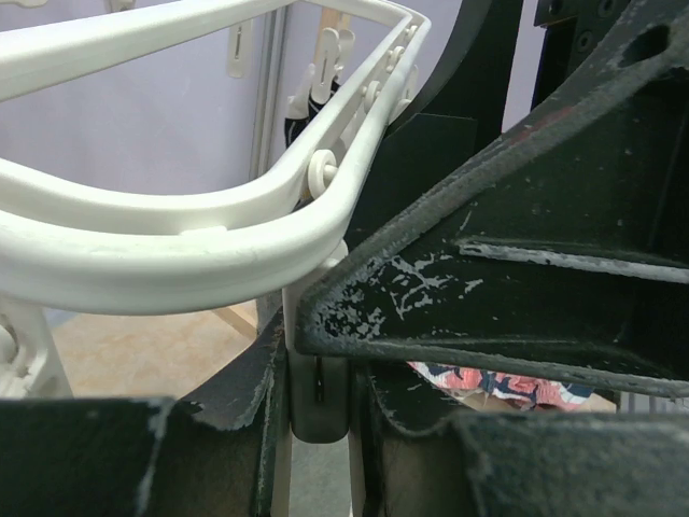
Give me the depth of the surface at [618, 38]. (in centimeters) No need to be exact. roughly 9cm
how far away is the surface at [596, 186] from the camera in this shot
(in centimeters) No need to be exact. roughly 9cm
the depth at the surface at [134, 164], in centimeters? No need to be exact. roughly 65cm
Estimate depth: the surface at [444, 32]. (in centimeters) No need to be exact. roughly 68cm
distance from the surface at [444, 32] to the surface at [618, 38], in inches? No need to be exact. roughly 26in
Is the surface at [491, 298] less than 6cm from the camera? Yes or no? no
